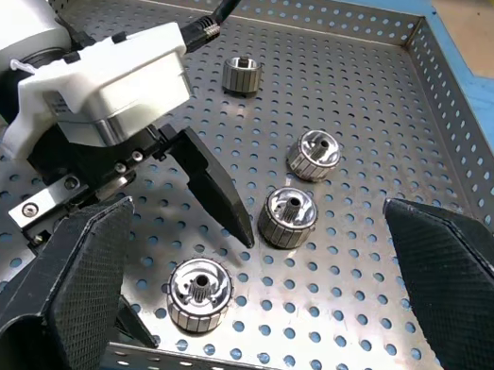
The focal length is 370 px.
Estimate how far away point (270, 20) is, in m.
0.435
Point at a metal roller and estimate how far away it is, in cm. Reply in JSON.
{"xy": [288, 215], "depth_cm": 22.7}
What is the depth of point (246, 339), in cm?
20.3
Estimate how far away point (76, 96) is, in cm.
11.2
